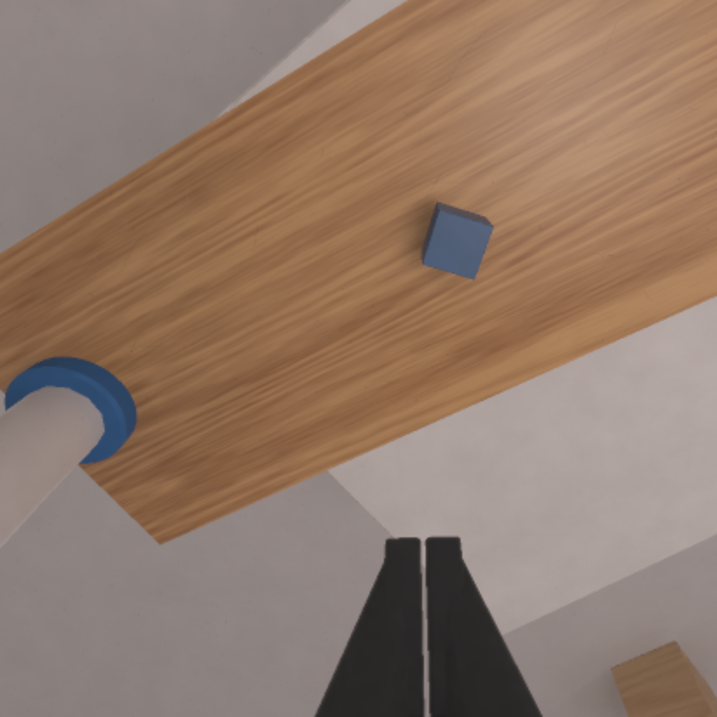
1. how much sideways and how much vertical for the gripper to target pixel (334, 147)
[inches] Answer in JSON. Positive means right and down.
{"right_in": -2.1, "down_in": -2.0}
2. From fingertips to the block, what's the distance? [inches] Answer in JSON.
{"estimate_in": 10.1}
3. how far is the hand from pixel (344, 269) at the finger tips
[inches] Answer in JSON.
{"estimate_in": 11.7}
4. In this picture, how far from the camera is pixel (248, 344)? [inches] Answer in JSON.
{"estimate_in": 15.1}
5. Left or right of the claw is pixel (248, 344)? Answer in JSON.
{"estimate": "left"}
6. How far does the hand have to reach forward to get level with pixel (334, 147)? [inches] Answer in JSON.
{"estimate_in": 11.5}
